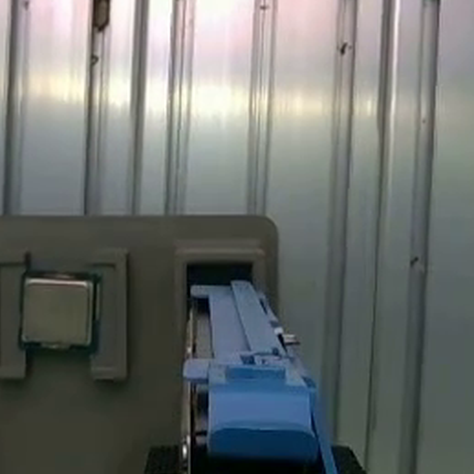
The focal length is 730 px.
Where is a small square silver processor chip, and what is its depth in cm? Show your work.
Position in the image: (57, 302)
Edge pixels: (22, 311), (93, 314)
Apparent size = √((93 − 22)² + (314 − 311)²) = 71 px
Physical size ≈ 3.3 cm
Depth = focal length × physical size ÷ apparent size = 730 × 3.3 ÷ 71 = 33.9 cm
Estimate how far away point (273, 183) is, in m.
0.352
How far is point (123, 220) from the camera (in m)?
0.344
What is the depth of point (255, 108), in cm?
35.3
